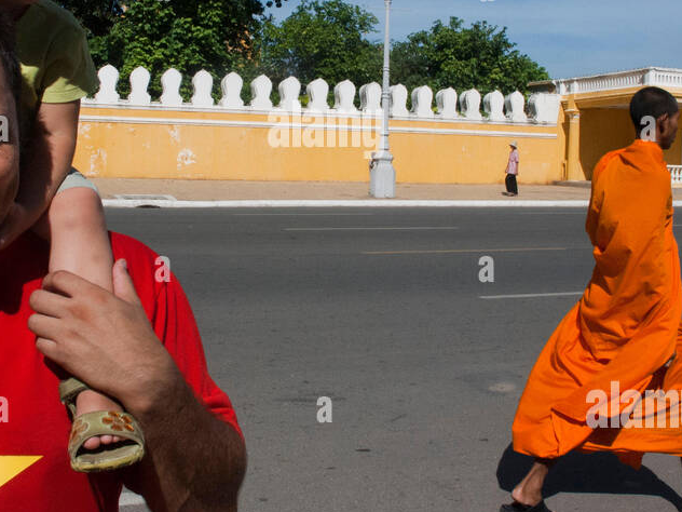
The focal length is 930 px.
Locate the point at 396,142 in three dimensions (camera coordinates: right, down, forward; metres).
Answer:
(1.60, -3.28, 26.54)

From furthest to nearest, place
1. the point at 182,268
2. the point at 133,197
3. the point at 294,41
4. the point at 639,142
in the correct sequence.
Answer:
the point at 294,41
the point at 133,197
the point at 182,268
the point at 639,142

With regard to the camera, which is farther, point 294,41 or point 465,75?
point 294,41

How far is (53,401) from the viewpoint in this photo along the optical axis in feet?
4.81

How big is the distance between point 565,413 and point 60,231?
10.2ft

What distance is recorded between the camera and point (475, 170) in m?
28.0

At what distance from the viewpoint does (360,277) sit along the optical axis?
9798mm

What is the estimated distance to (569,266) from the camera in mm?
11337

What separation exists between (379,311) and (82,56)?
617cm

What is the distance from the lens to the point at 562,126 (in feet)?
101

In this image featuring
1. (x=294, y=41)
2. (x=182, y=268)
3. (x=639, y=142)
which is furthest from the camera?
(x=294, y=41)

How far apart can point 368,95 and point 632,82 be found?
10223 mm

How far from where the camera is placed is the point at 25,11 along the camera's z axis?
2006 mm

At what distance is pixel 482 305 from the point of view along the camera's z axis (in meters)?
8.54

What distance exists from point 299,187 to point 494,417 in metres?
18.2

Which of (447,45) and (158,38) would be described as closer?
(158,38)

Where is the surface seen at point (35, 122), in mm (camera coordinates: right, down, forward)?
(-627, -273, 1875)

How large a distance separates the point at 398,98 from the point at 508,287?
56.2 ft

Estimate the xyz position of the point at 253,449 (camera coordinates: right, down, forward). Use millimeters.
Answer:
(-440, 961, 4718)

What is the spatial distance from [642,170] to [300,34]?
147 feet

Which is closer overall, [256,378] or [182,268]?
[256,378]

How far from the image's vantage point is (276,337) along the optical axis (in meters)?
6.96

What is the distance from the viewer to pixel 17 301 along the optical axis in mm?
1513
